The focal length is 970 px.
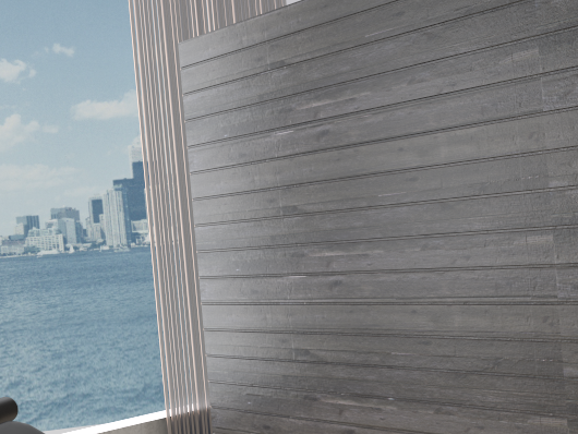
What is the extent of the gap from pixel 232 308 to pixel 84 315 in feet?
96.8

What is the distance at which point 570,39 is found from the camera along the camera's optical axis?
123 inches

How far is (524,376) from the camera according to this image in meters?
3.32

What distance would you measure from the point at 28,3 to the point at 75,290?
980cm

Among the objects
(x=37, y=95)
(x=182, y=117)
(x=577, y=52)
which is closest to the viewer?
(x=577, y=52)

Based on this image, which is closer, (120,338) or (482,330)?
(482,330)

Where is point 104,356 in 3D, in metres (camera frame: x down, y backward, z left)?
(4.79, -33.15, 6.37)

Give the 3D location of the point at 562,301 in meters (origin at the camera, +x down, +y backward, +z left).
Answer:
(0.28, -3.19, -0.90)

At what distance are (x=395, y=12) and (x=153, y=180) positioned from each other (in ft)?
6.23

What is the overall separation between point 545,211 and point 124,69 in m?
31.5

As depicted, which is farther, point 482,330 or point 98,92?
point 98,92

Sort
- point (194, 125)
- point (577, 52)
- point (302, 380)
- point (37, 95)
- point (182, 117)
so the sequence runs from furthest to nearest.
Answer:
point (37, 95) → point (182, 117) → point (194, 125) → point (302, 380) → point (577, 52)

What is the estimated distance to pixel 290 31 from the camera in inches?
161

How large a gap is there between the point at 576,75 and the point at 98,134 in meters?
31.2

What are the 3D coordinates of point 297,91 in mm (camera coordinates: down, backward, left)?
(-527, -4087, -34)

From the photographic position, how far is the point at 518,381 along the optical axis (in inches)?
131

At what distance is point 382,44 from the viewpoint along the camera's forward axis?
3.72 metres

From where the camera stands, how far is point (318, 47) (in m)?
3.97

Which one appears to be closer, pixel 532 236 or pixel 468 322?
pixel 532 236

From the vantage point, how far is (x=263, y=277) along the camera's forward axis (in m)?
4.32

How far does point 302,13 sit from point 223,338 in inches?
61.2

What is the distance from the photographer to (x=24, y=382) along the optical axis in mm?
32581

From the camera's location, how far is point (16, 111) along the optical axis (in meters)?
32.8
